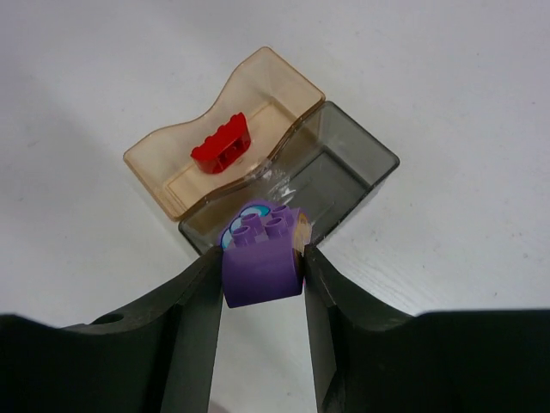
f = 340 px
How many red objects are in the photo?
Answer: One
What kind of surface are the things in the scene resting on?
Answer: They are resting on a plain, whitish surface.
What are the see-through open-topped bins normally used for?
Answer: Holding or storing small items
How far off is the orange container @ (168, 164) from whoever took this picture? Answer in a sentence.
Answer: It's 32.7 cm away.
